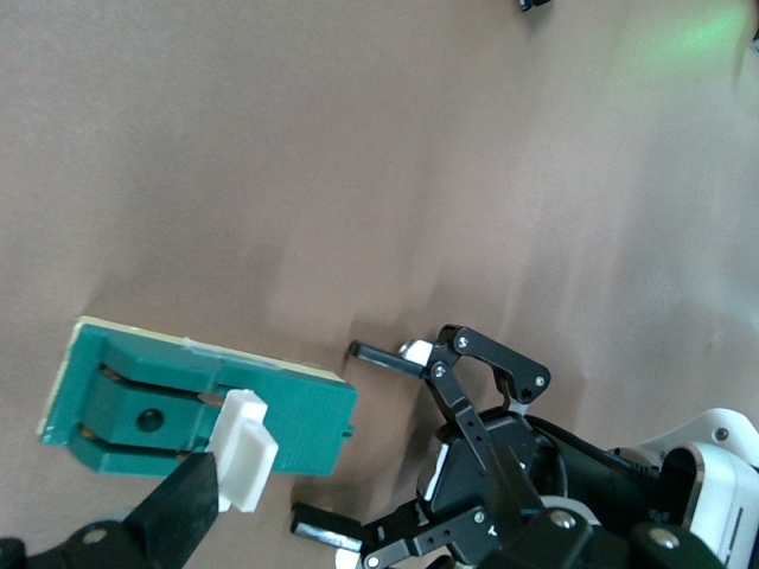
> Estimate the left/right move needed to align the gripper with the white lever. In cm, please. Use a full sentence.
The left-right offset of the white lever with respect to the end effector is 3.3 cm left.
